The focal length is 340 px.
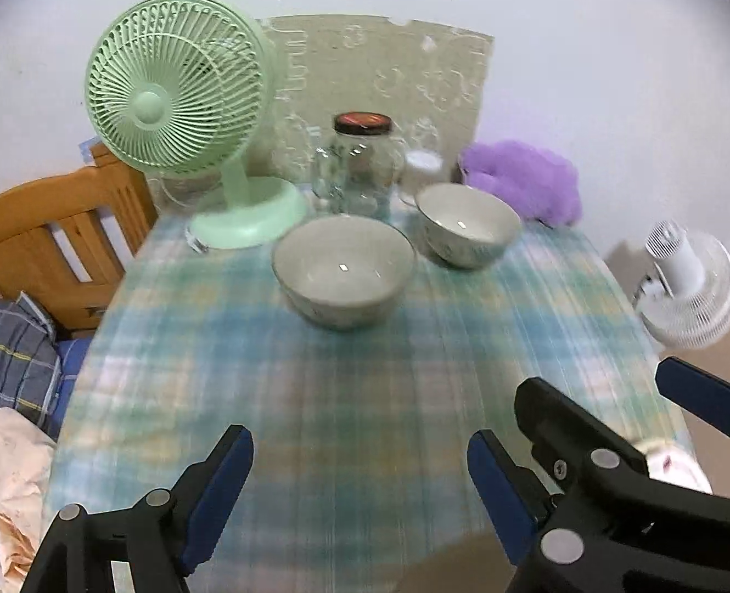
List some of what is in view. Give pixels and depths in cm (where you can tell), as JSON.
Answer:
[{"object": "green desk fan", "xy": [179, 94], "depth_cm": 22.1}, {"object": "purple plush", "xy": [525, 176], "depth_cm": 45.0}, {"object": "white fan", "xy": [690, 291]}, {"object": "dark lid", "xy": [363, 124], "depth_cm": 35.3}]

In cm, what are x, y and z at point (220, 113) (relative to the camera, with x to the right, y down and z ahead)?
(-12.5, -16.7, 24.9)

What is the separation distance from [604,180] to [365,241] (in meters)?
0.55

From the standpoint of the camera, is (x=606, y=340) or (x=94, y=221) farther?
(x=94, y=221)

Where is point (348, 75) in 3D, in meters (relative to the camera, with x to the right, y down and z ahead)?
(-0.021, -0.323, 0.414)

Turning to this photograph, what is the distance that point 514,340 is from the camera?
32.4 cm

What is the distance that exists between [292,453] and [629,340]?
1.378ft

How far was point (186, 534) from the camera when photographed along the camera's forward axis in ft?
0.18

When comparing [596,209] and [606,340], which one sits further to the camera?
[596,209]

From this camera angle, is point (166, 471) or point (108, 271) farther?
point (108, 271)

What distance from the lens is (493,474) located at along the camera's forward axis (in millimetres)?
81

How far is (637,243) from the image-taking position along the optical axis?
25.06 inches

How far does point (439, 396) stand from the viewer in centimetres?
27.5

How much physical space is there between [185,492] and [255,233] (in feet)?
1.23

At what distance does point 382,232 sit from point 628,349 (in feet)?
1.10

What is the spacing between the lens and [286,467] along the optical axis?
225 mm

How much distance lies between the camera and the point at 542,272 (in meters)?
0.41

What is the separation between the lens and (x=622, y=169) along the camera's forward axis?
0.50 m
